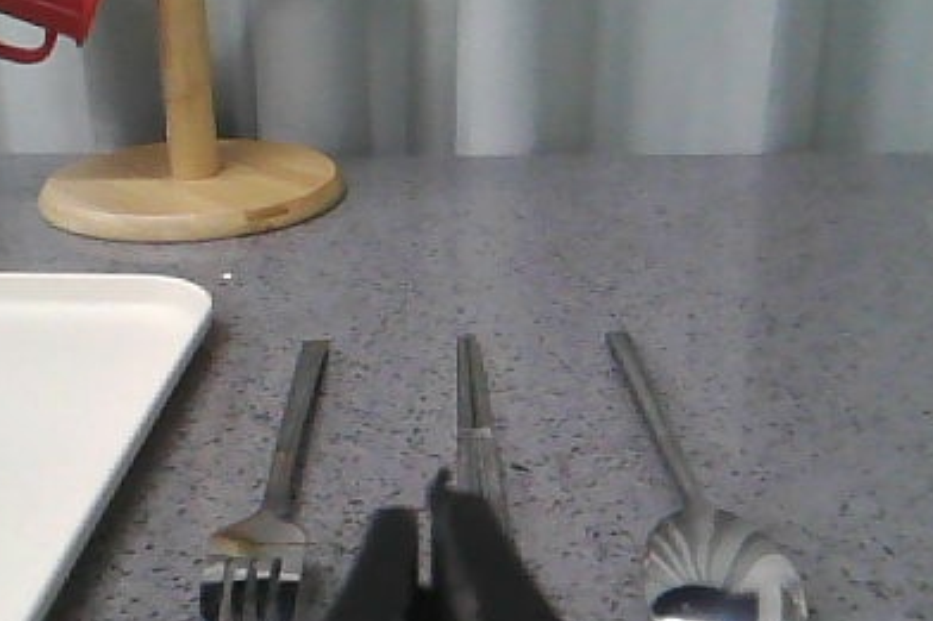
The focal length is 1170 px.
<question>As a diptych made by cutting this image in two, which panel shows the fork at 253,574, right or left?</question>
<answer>left</answer>
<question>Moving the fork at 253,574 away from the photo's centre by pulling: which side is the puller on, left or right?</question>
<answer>left</answer>
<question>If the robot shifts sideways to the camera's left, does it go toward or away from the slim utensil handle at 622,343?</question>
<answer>away from</answer>
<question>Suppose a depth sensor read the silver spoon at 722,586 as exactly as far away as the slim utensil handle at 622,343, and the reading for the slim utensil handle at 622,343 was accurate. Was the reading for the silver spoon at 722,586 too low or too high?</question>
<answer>too high</answer>
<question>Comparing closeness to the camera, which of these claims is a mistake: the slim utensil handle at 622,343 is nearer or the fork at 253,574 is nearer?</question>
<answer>the slim utensil handle is nearer</answer>
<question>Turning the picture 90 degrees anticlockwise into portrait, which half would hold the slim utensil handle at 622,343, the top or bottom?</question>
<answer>top</answer>
